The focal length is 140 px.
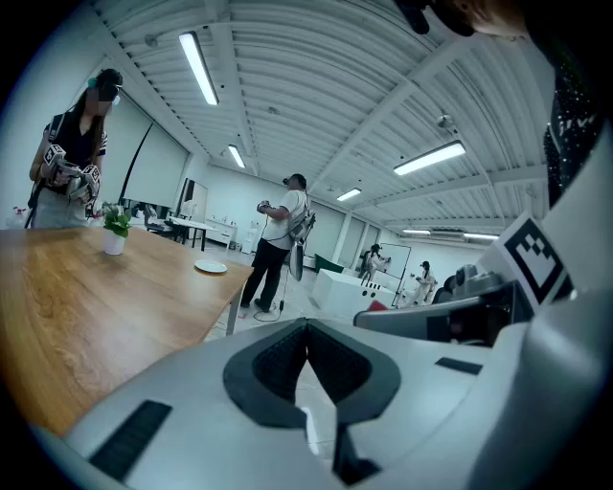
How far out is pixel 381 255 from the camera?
13.962ft

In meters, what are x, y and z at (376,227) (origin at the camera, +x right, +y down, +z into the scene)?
(2.670, -0.725, 5.083)

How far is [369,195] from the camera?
407.5 cm

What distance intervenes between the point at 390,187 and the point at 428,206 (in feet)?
4.207

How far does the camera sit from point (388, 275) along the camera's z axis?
12.804ft

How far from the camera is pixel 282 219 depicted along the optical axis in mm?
1513

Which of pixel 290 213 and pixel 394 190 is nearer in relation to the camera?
pixel 290 213

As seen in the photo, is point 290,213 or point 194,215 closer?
point 290,213

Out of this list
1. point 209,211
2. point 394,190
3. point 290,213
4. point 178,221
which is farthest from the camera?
point 209,211

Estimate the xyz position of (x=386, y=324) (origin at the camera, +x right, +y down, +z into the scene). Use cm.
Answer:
(6.3, 6.1, 9.6)

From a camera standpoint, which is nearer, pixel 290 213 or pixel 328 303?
pixel 290 213

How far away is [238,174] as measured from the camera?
443.7 centimetres

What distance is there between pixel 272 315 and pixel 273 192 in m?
4.061

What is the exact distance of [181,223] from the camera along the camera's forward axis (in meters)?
1.755

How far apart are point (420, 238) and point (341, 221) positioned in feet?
9.933

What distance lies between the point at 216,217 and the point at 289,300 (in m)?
3.925

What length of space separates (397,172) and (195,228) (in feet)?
11.119

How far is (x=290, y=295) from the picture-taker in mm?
2643

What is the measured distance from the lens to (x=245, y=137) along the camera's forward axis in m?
2.466

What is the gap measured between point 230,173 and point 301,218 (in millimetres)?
4419

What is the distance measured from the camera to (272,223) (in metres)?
1.598

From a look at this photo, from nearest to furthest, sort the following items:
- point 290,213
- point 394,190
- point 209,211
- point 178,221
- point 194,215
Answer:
point 290,213, point 178,221, point 394,190, point 194,215, point 209,211

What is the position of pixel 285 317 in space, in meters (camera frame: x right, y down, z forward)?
(-0.272, 0.975, 1.863)
